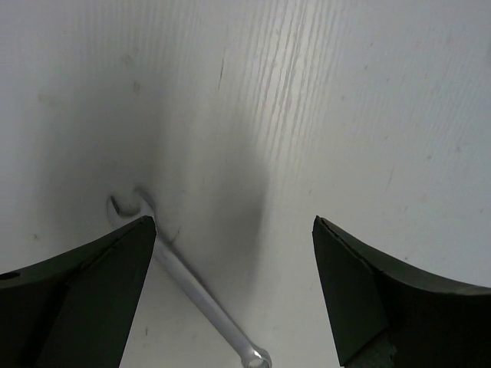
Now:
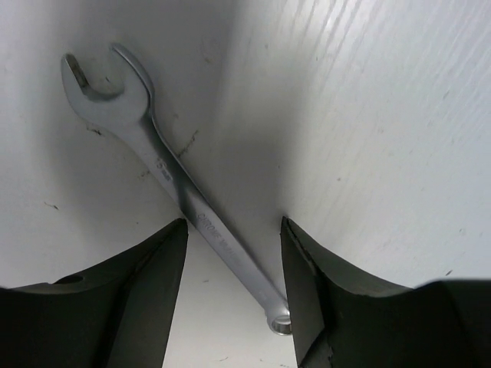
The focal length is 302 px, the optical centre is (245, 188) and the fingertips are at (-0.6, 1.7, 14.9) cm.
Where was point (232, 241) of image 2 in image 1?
[209, 299]
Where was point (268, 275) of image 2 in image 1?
[239, 327]
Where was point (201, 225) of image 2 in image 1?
[187, 288]
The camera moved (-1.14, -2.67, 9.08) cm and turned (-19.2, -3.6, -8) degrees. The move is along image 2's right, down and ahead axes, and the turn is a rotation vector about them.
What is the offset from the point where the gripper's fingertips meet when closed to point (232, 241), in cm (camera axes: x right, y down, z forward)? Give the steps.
Match in image 1: (209, 299)
Lens distortion: small
With the camera's turn undone = (209, 299) rotated by (19.2, 3.6, 8) degrees = (223, 189)
Shift in y = 189 - 241 = -52 px
Pixels from centre = 189 - 188 = 1 px
Depth = (focal length * move down - pixels from centre * move ahead) / shift = (302 * (-2.67) - 1 * 9.08) / (-52) = (-806.34 - 9.08) / (-52) = -815.42 / (-52) = 15.7 cm
Right of the camera = (x - centre x) * depth / focal length = (232 - 245) * 15.7 / 302 = -0.7 cm
Down from the camera = (y - centre y) * depth / focal length = (241 - 188) * 15.7 / 302 = 2.8 cm
From the fingertips = (right, down, depth) - fingertips = (-0.7, 2.8, 15.7) - (-0.6, 1.7, 14.9) = (-0.1, 1.1, 0.8) cm
Between the fingers? maybe
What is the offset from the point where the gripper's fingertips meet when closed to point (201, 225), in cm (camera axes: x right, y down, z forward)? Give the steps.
Match in image 1: (187, 288)
Lens distortion: small
With the camera's turn undone = (187, 288) rotated by (19.2, 3.6, 8) degrees = (203, 176)
Shift in y = 176 - 225 = -49 px
Pixels from centre = 176 - 188 = -12 px
Depth = (focal length * move down - pixels from centre * move ahead) / shift = (302 * (-2.67) - (-12) * 9.08) / (-49) = (-806.34 - (-108.96)) / (-49) = -697.38 / (-49) = 14.2 cm
Right of the camera = (x - centre x) * depth / focal length = (201 - 245) * 14.2 / 302 = -2.1 cm
Down from the camera = (y - centre y) * depth / focal length = (225 - 188) * 14.2 / 302 = 1.7 cm
From the fingertips = (right, down, depth) - fingertips = (-2.1, 1.7, 14.2) - (-0.6, 1.7, 14.9) = (-1.5, 0.0, -0.7) cm
Between the fingers? yes
